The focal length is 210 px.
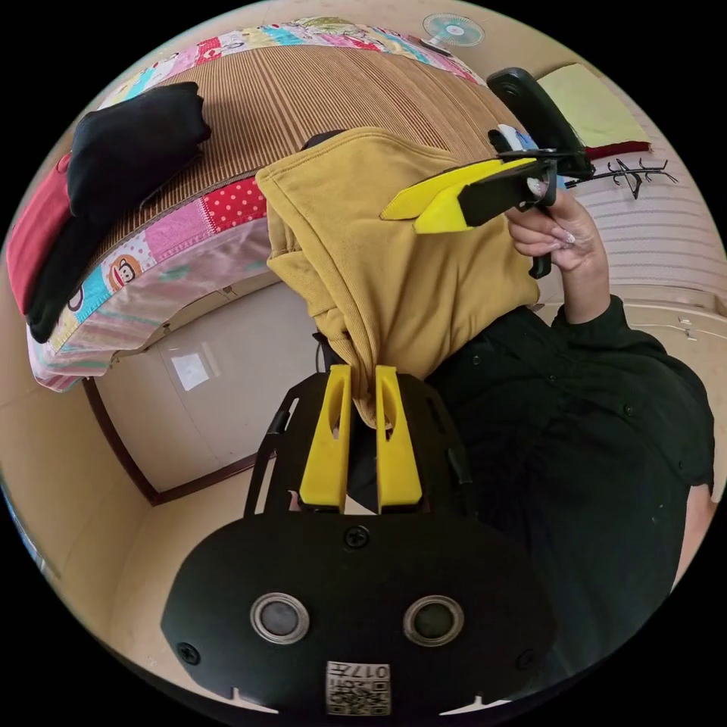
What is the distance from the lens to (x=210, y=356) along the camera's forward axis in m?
0.811

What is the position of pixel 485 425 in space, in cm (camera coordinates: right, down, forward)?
(12.6, 5.9, 20.5)

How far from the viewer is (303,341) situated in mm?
960

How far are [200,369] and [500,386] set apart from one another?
109.1 cm

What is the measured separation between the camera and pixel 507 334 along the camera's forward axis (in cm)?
24.1

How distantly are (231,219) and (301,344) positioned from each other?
0.708 metres

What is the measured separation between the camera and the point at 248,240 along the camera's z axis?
0.339 metres

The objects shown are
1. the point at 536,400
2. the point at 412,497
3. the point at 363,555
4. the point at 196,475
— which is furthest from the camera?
the point at 196,475

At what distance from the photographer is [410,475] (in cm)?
6.9

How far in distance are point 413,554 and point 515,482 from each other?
0.186 meters

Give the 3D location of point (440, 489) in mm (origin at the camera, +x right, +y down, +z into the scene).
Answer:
(25, 40, 63)

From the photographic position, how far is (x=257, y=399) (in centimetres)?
92.1

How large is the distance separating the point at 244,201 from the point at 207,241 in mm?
97

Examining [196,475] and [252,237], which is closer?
[252,237]

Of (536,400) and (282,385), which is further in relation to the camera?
(282,385)

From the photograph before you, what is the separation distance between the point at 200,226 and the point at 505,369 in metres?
0.508

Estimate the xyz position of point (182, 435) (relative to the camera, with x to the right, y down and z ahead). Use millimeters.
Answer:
(-927, 323, 800)

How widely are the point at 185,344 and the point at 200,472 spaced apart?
0.673 meters

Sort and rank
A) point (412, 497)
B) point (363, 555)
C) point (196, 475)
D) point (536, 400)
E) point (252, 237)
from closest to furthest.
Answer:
point (363, 555) < point (412, 497) < point (536, 400) < point (252, 237) < point (196, 475)

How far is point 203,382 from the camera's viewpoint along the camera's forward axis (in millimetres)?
815

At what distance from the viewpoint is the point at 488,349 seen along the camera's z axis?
24.1cm

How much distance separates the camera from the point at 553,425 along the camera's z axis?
0.513 feet

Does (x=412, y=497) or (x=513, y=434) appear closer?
(x=412, y=497)
